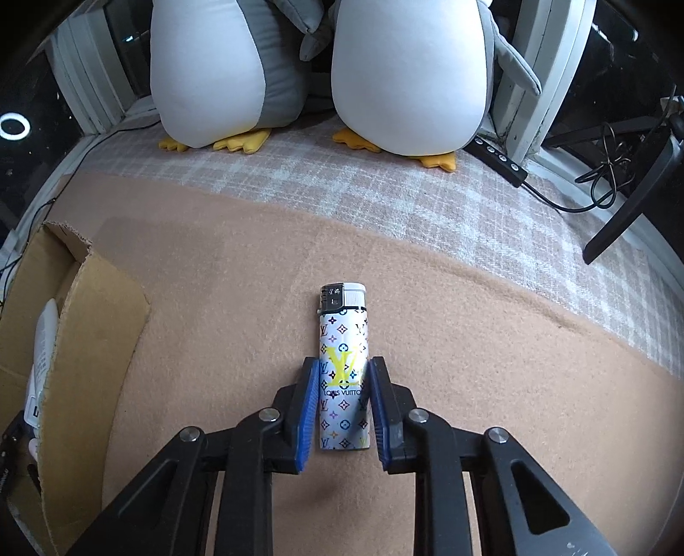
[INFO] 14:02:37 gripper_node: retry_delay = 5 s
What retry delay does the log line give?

The log line gives a retry delay of 5 s.

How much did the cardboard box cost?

The photo can't tell me that.

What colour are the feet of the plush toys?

The plush toys' feet are yellow-orange.

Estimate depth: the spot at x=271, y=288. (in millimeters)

~146 millimetres

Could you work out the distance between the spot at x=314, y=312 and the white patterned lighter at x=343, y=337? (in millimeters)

~27 millimetres

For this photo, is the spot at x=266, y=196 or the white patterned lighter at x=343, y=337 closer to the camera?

The white patterned lighter at x=343, y=337

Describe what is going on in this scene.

A two-fingered gripper is positioned around a patterned lighter on a brown, cloth-like surface. Two plush toys sit at the back on a checked cloth, with a power strip and cables to their right. An open cardboard box with some items inside is on the left.

